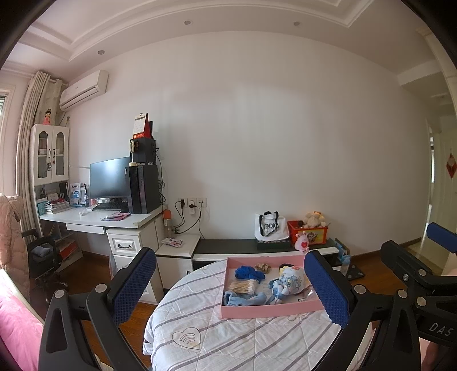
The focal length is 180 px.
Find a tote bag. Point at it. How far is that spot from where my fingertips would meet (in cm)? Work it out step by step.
Where the fingertips would meet: pixel (225, 245), depth ≈ 13.1 cm
Tote bag: pixel (270, 227), depth ≈ 128.6 cm
Ahead = object depth - fingertip depth = 128.6 - 13.1 = 115.5 cm
Right of the fingertips ≈ 34.2 cm
Down from the fingertips ≈ 17.5 cm
Distance = sqrt(ahead^2 + right^2 + down^2) = sqrt(115.5^2 + 34.2^2 + 17.5^2) = 121.7 cm
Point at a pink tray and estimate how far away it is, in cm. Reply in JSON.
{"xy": [311, 304], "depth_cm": 29.6}
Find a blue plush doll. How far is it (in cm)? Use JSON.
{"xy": [291, 282], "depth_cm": 36.5}
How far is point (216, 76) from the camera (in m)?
1.220
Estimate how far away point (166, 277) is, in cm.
112.4
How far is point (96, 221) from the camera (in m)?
0.960
